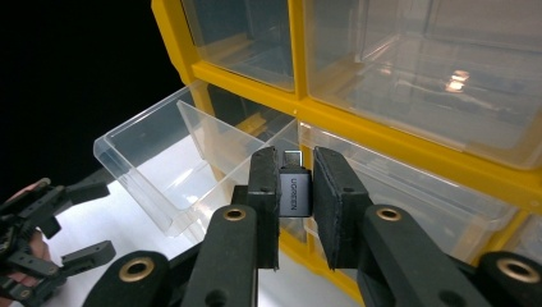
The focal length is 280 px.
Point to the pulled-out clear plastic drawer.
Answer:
[185,159]

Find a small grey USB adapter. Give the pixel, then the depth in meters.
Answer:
[294, 189], 0.095 meters

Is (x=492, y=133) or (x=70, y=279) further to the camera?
(x=70, y=279)

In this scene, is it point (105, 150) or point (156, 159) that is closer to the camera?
point (105, 150)

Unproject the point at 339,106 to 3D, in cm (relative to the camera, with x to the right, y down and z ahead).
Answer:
(3.9, -2.7, 15.9)

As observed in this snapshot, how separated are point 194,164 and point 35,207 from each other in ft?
0.561

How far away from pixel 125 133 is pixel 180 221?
4.43 inches

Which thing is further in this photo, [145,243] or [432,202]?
[145,243]

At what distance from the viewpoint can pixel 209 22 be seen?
0.204 m

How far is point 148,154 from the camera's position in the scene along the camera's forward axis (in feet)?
0.798

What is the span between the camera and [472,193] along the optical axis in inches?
4.84

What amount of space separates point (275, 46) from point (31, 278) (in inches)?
11.09

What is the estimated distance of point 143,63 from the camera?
4.012ft

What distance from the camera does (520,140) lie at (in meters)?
0.104

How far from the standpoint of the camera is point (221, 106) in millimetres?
285

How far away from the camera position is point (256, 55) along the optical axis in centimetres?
18.6

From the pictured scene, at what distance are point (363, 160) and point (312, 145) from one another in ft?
0.123

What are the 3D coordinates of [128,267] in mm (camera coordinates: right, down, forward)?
(-28, 23, 55)

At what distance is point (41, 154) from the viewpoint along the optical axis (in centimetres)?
108.9
